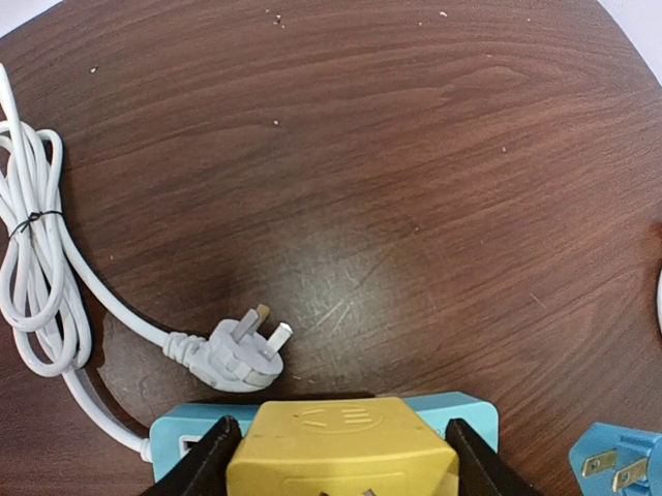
(1) Sideways and up-down adjustment to point the claw at the teal power strip at pixel (180, 428)? I need it in millimetres.
Solution: 69 mm left and 30 mm down.
(2) From the tips of the fingers, how far is it to the yellow cube socket? I need it in millimetres.
Solution: 14 mm.
(3) Robot, how far forward along the gripper's pointing direction is the teal power strip at pixel (180, 428) from your fingertips? I need it in millimetres.
Solution: 20 mm.
